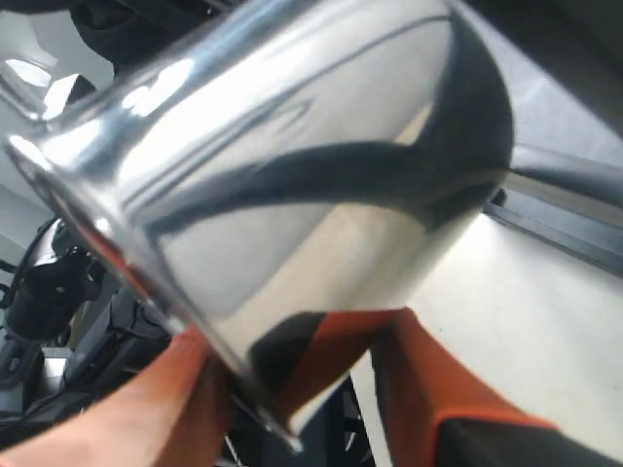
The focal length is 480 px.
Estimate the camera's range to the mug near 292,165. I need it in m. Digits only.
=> 0.080
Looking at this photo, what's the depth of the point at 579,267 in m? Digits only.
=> 0.292
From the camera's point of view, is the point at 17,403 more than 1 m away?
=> nope
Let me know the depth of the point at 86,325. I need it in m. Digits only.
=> 0.526
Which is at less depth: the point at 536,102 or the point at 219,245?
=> point at 219,245
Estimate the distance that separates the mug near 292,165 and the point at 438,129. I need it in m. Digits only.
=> 0.030
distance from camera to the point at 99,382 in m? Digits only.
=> 0.532
